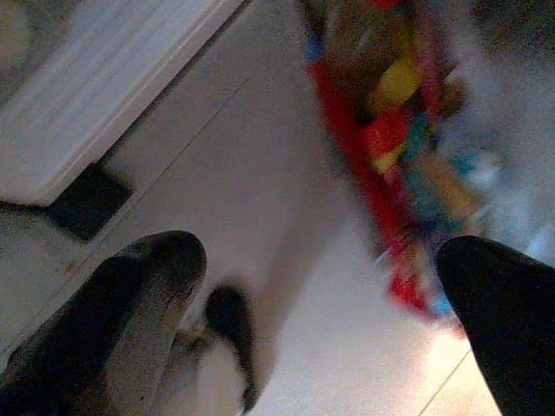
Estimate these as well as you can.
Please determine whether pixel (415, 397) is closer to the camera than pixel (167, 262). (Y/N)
N.
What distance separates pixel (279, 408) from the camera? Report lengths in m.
Approximately 0.675m.
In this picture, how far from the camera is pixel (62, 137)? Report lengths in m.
Approximately 0.589m.
